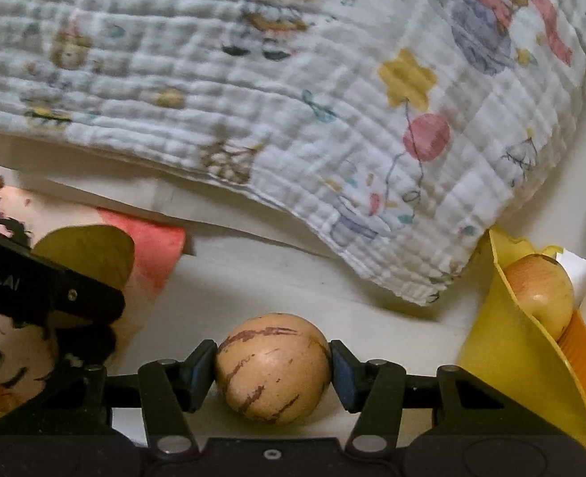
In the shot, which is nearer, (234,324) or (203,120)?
(203,120)

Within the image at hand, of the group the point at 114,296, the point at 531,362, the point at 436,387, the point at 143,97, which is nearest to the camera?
the point at 436,387

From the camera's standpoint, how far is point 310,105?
0.162 m

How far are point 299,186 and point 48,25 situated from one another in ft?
0.628

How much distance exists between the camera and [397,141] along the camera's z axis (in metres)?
0.158

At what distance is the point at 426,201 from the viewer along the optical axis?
6.63 inches

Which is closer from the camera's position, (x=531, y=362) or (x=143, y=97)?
(x=531, y=362)

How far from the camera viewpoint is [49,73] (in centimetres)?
14.8

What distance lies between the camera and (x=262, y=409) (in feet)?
0.365

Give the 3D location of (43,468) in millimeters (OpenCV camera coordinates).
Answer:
(-42, 38, 34)

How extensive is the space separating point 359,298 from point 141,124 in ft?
0.638

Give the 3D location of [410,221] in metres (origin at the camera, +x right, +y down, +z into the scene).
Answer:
(0.064, -0.010, 0.174)

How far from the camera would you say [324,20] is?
14.1 centimetres

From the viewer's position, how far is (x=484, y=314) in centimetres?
16.8

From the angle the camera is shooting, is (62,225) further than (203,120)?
Yes

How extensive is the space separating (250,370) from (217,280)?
119 mm

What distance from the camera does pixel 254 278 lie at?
0.776ft

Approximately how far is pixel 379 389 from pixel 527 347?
0.288 feet

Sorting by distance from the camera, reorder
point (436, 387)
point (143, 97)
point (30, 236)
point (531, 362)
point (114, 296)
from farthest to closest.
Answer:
point (30, 236), point (143, 97), point (114, 296), point (531, 362), point (436, 387)

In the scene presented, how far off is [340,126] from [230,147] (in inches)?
2.41

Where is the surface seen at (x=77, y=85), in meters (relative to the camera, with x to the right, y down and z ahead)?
(-0.129, -0.098, 0.157)

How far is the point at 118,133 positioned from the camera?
173 millimetres

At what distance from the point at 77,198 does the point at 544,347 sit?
30.8 centimetres
